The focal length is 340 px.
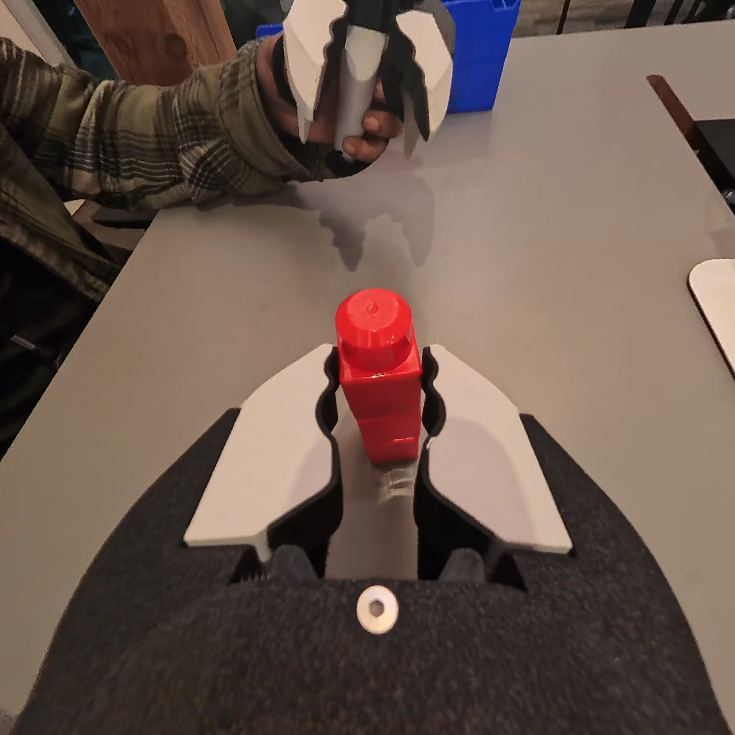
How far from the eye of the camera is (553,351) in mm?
246

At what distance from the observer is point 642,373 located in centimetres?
22.8

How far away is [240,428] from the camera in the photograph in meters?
0.087

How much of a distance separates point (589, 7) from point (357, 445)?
3.905m

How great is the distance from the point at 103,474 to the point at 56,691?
245 mm

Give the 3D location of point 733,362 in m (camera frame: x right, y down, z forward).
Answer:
(0.251, -0.003, 0.220)

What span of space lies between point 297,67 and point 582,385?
0.252 metres

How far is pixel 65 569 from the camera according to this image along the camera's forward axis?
0.212 meters

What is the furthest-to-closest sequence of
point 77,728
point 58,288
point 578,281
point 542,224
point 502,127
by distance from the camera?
point 502,127, point 58,288, point 542,224, point 578,281, point 77,728

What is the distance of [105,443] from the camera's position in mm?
254

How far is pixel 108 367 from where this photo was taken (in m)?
0.291

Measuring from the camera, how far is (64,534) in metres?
0.223

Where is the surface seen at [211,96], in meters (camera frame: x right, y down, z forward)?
(-0.139, -0.245, 0.320)

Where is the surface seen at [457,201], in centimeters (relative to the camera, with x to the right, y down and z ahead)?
(9.5, -17.1, 34.9)

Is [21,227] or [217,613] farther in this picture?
[21,227]

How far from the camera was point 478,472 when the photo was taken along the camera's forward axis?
0.074 metres

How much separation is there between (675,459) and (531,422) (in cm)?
18.6

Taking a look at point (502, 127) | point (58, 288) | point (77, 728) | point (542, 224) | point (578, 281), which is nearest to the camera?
point (77, 728)

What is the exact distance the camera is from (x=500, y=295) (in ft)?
0.915

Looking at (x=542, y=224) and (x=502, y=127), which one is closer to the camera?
(x=542, y=224)

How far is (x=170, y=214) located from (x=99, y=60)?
3.472 meters

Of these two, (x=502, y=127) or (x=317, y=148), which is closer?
(x=317, y=148)
